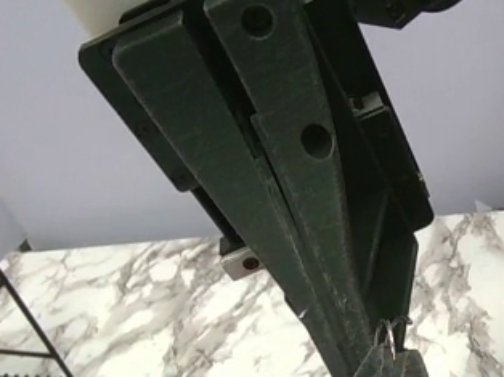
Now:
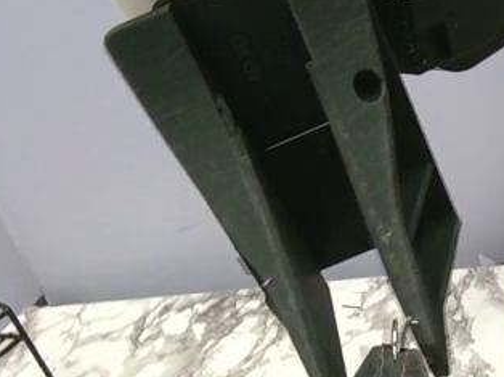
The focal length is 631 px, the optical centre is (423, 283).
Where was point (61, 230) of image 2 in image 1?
[42, 172]
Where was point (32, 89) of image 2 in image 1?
[3, 19]
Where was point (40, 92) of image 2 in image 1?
[12, 23]
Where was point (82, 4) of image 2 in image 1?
out of view
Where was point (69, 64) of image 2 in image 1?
out of view
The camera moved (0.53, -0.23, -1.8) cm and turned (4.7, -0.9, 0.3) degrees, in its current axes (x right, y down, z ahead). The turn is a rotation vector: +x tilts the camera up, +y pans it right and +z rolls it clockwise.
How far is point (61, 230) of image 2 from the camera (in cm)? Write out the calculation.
Match in image 1: (42, 172)
Lens distortion: too large to triangulate
Depth: about 88.9 cm
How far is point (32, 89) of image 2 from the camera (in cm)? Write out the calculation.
Match in image 1: (3, 19)
Lens distortion: too large to triangulate
Depth: about 78.1 cm
